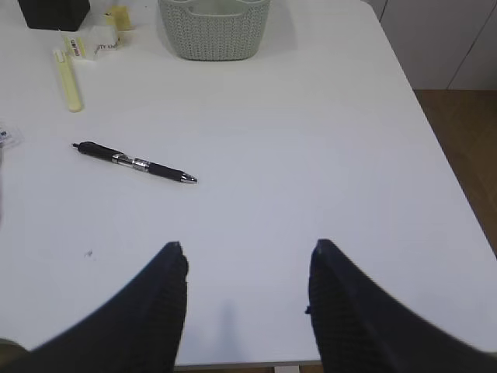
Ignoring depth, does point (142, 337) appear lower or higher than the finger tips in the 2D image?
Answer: lower
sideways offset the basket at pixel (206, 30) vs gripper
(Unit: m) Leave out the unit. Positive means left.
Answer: 0.044
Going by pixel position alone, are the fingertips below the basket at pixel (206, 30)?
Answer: yes
